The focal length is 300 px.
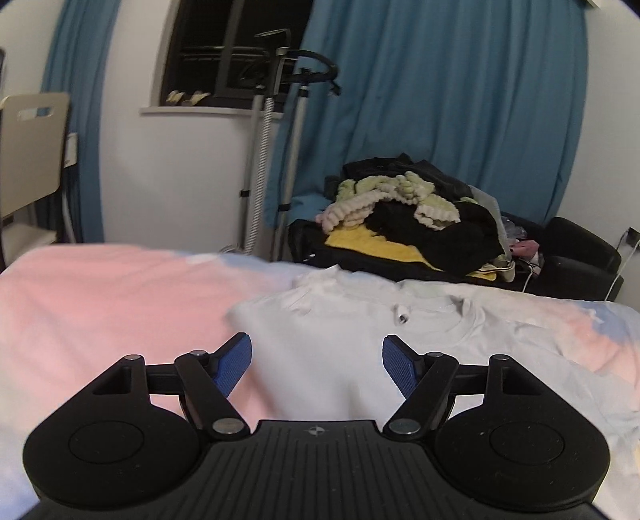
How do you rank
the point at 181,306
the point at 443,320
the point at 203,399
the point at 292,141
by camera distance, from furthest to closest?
1. the point at 292,141
2. the point at 443,320
3. the point at 181,306
4. the point at 203,399

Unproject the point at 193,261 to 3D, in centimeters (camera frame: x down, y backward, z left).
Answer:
(-0.8, -34.2, 14.8)

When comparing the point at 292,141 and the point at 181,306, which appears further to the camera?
the point at 292,141

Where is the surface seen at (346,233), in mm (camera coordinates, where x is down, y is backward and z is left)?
(-120, -1024, -103)

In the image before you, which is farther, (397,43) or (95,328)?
(397,43)

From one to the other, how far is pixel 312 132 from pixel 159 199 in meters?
0.813

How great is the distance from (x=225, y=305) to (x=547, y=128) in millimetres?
1867

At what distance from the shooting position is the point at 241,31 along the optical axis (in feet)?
3.537

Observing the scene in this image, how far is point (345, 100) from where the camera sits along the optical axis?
1153 mm

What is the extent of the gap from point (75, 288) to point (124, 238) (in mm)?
1421

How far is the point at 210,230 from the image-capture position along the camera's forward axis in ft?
4.695

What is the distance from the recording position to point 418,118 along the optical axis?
121.3cm

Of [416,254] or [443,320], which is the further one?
[416,254]

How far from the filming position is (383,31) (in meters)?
0.984

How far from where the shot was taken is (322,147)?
1.219 metres

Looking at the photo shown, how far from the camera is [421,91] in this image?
114.8 cm

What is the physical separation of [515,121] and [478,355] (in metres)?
1.507

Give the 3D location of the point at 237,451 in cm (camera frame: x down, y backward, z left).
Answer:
(3.9, -5.4, 1.7)

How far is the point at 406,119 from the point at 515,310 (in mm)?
1097

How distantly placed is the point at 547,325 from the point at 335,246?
661 millimetres

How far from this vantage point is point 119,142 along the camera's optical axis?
1172 mm

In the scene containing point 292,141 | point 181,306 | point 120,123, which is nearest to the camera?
point 181,306

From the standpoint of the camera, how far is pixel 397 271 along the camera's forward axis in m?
0.903
